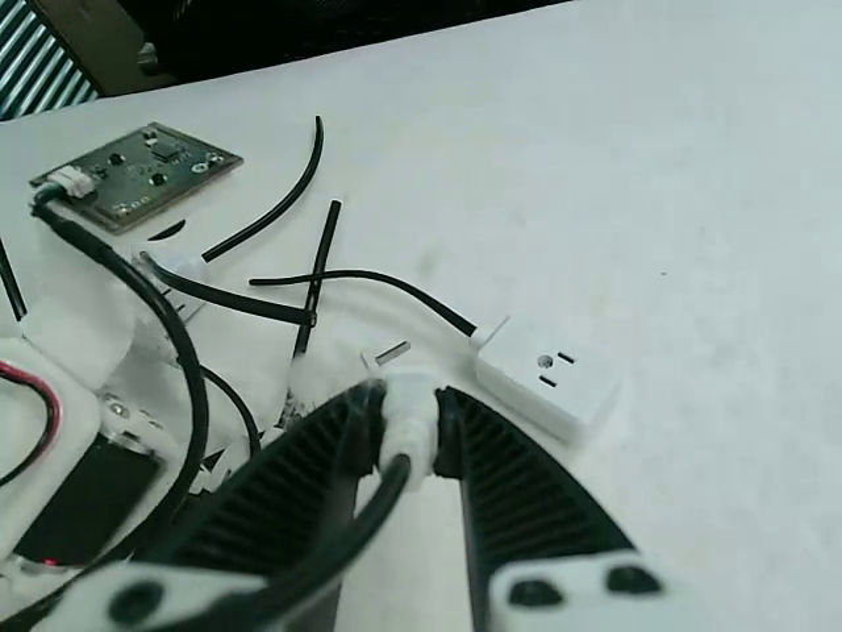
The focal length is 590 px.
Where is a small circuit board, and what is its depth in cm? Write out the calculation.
Pixel: (138, 173)
Endpoints: (74, 210), (197, 138)
Span in the image = sqrt((197 - 74)^2 + (210 - 138)^2) = 143 px
Physical span ≈ 8.3 cm
Depth = focal length * physical span / span in the image = 590 * 8.3 / 143 = 34.2 cm
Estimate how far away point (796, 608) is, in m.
0.176
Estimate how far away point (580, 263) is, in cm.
26.0
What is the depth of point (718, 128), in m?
0.286
